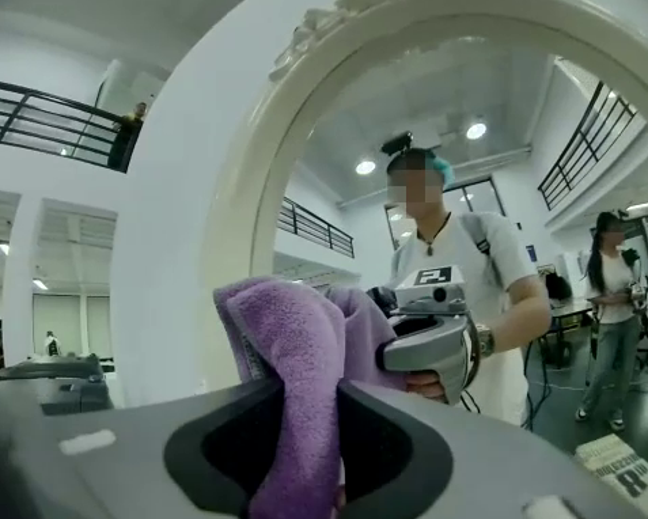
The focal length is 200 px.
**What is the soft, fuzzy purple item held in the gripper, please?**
A cloth or towel.

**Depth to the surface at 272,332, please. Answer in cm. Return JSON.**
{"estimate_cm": 10.1}

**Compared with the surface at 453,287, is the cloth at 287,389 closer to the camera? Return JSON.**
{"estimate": true}

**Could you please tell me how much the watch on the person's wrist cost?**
I'm sorry, but I can't tell the watch's price from the photo.

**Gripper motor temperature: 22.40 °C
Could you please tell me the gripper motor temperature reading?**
22.40 °C

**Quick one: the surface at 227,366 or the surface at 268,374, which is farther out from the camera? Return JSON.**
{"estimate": "surface at 227,366"}

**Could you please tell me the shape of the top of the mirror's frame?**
The top of the mirror's frame is curved like an arch.

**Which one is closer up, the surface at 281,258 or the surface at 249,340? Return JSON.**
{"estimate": "surface at 249,340"}

